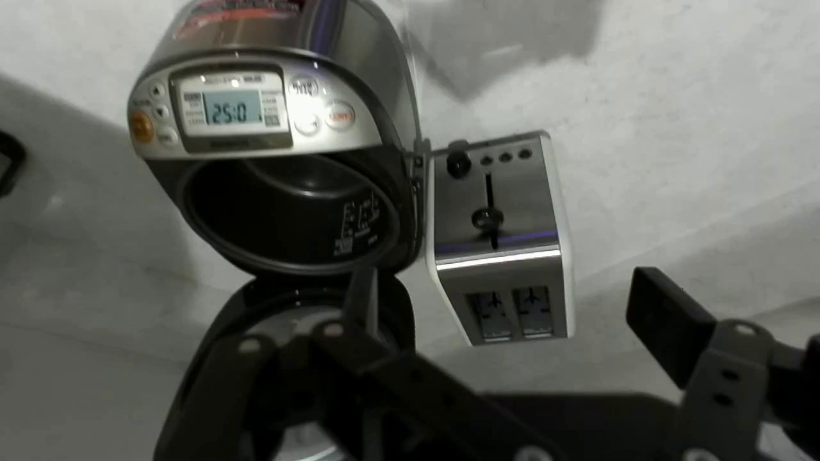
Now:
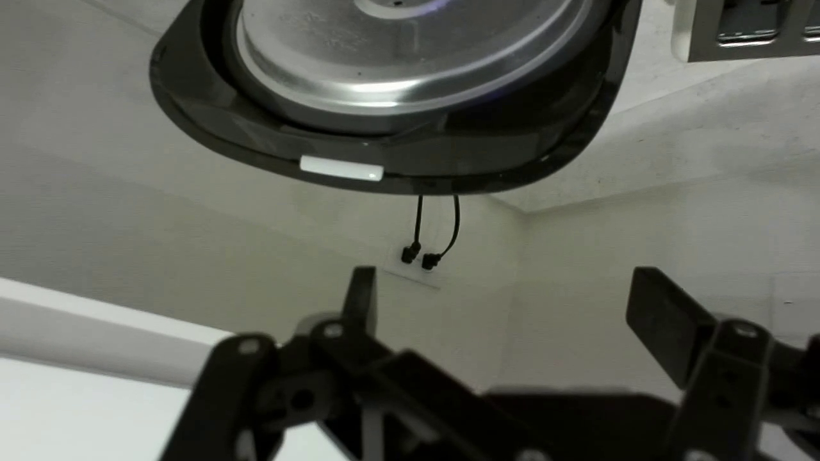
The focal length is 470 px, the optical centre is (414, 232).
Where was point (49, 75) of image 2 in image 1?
out of view
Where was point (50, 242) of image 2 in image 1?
out of view
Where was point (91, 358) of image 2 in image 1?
out of view
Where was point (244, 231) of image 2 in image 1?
out of view
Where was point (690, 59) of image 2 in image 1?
[473, 346]
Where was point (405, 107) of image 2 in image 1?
out of view
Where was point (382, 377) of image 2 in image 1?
on the gripper
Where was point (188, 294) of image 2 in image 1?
out of view
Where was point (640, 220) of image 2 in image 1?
hidden
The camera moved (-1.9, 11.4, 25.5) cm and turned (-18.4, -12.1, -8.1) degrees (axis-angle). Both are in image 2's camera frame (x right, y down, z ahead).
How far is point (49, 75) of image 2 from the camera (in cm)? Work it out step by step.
In image 1: out of view, so can't triangulate
Depth by eye ≈ 55.2 cm
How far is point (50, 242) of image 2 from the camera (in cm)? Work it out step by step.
In image 1: out of view, so can't triangulate
Depth by eye ≈ 53.0 cm
